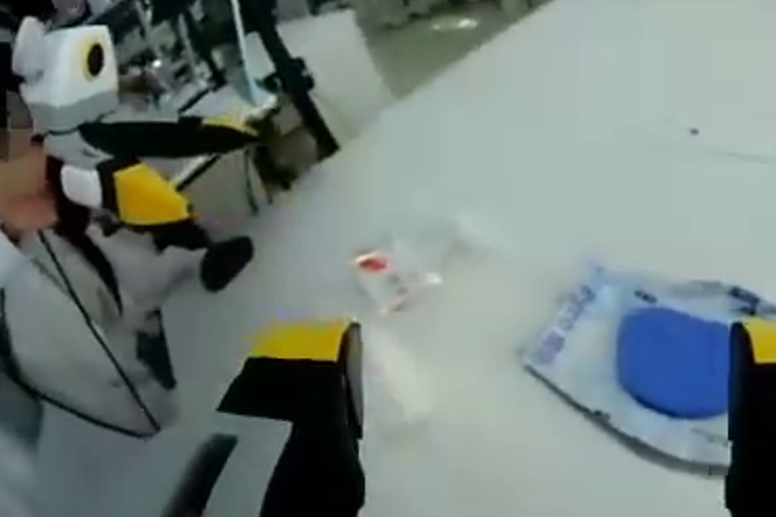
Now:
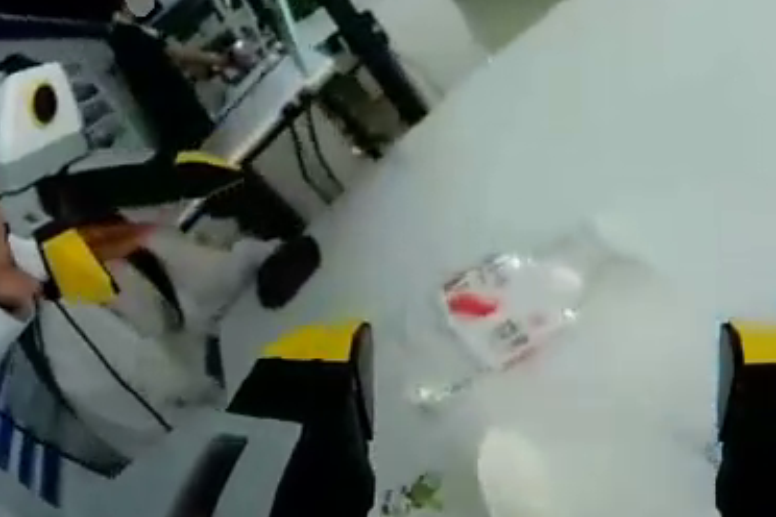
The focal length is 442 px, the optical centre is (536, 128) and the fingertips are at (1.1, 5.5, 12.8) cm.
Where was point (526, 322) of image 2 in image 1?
[407, 277]
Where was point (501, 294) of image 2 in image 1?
[390, 257]
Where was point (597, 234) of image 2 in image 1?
[461, 232]
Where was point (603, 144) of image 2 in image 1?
[473, 174]
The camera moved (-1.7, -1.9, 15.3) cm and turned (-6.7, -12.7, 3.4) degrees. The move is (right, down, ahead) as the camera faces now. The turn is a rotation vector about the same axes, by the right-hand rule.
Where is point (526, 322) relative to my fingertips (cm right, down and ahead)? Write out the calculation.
In image 1: (407, 277)
Lens distortion: small
Corrected for the turn = (407, 277) rotated by (6.7, 12.7, -3.4) degrees = (518, 221)
Disparity in y = 221 - 322 = -101 px
Pixels from centre = 221 - 128 = 93 px
Depth = (focal length * move down - pixels from centre * move ahead) / disparity = (442 * (-1.9) - 93 * 15.3) / (-101) = (-839.8 - 1422.9) / (-101) = -2262.7 / (-101) = 22.4 cm
Right of the camera ≈ -0.5 cm
Down from the camera ≈ 10.6 cm
From the fingertips = (right, down, depth) - fingertips = (-0.5, 10.6, 22.4) - (1.1, 5.5, 12.8) = (-1.6, 5.1, 9.6) cm
Would the fingertips close on that exact spot? no
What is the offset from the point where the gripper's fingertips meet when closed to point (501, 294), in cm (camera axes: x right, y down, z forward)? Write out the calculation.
In image 1: (390, 257)
Lens distortion: small
Corrected for the turn = (390, 257) rotated by (6.7, 12.7, -3.4) degrees = (501, 203)
Disparity in y = 203 - 294 = -91 px
Pixels from centre = 203 - 128 = 75 px
Depth = (focal length * move down - pixels from centre * move ahead) / disparity = (442 * (-1.9) - 75 * 15.3) / (-91) = (-839.8 - 1147.5) / (-91) = -1987.3 / (-91) = 21.8 cm
Right of the camera ≈ -1.8 cm
Down from the camera ≈ 8.7 cm
From the fingertips = (right, down, depth) - fingertips = (-1.8, 8.7, 21.8) - (1.1, 5.5, 12.8) = (-2.9, 3.2, 9.0) cm
Would the fingertips close on that exact spot? no
